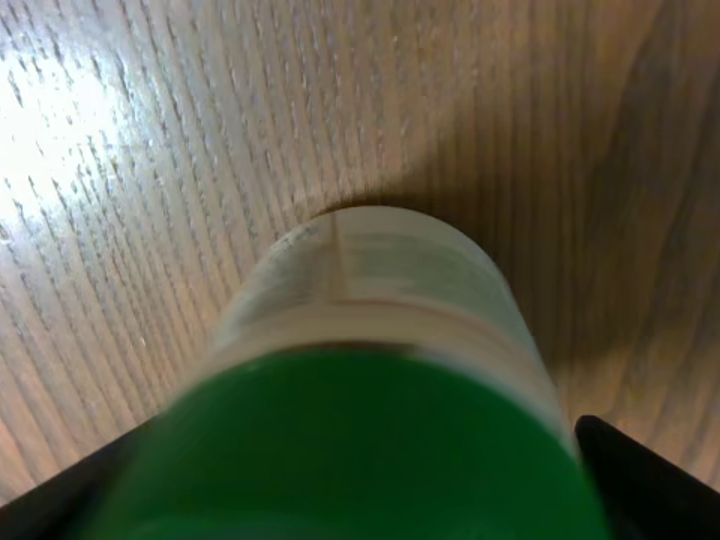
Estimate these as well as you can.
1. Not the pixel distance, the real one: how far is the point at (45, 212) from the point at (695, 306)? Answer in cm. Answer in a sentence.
The segment joining the point at (45, 212) and the point at (695, 306) has a length of 16.4 cm.
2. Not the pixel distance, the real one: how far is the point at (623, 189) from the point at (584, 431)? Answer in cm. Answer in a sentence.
The segment joining the point at (623, 189) and the point at (584, 431) has a length of 5.6 cm.
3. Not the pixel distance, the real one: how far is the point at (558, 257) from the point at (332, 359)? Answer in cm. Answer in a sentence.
The segment joining the point at (558, 257) and the point at (332, 359) has a length of 7.4 cm.
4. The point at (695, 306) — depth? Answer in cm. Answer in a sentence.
The point at (695, 306) is at a depth of 12.3 cm.
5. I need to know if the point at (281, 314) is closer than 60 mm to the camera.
No
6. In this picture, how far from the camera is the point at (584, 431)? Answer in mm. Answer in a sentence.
From the lens, the point at (584, 431) is about 85 mm away.
